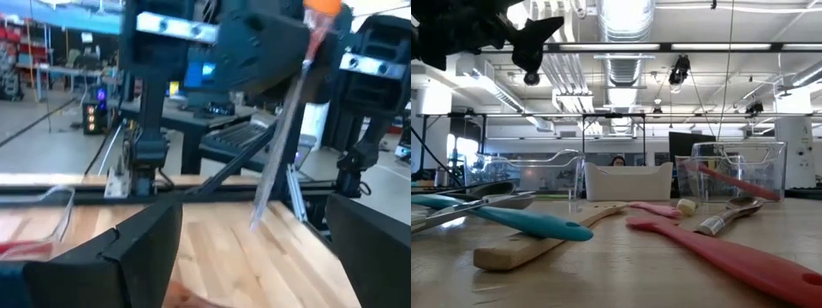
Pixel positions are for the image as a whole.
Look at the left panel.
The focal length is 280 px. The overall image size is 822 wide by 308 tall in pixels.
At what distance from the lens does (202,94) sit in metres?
1.157

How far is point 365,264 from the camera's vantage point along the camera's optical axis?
7.7 centimetres

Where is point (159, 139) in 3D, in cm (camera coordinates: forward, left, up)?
(61.8, 9.8, 3.1)

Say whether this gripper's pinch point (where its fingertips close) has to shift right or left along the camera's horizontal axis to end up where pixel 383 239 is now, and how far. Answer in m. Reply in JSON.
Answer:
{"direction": "right", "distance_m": 0.027}

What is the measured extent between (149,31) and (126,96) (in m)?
1.027

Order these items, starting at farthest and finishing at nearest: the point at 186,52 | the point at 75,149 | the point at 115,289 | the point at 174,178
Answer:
1. the point at 75,149
2. the point at 174,178
3. the point at 186,52
4. the point at 115,289

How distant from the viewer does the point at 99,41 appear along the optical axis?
4595mm

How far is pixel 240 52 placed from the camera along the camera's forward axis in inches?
6.01

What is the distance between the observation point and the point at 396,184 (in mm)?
3496

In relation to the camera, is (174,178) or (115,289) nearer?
(115,289)

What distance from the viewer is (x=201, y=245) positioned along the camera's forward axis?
1.724 ft

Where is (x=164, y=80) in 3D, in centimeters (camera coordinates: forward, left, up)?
(18.6, 2.6, 4.9)

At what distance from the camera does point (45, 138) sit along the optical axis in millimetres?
3887

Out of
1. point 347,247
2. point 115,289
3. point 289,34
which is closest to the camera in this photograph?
point 115,289

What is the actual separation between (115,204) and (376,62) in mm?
596

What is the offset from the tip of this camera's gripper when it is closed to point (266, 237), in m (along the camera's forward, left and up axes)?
(0.463, -0.109, -0.155)

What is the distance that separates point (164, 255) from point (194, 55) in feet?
0.433

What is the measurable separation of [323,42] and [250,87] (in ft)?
0.157

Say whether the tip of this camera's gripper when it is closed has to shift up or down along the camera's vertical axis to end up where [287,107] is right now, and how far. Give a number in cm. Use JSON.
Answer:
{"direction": "up", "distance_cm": 4.8}

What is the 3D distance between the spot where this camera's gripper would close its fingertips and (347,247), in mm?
36

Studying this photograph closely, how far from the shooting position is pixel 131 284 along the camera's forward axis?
66 mm

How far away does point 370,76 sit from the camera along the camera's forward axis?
176 millimetres

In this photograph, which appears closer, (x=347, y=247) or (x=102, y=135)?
(x=347, y=247)

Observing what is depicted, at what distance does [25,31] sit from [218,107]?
15.384 ft

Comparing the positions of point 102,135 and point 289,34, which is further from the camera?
point 102,135

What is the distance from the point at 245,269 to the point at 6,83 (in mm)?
5425

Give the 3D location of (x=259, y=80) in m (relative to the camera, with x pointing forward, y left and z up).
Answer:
(0.150, -0.029, 0.040)
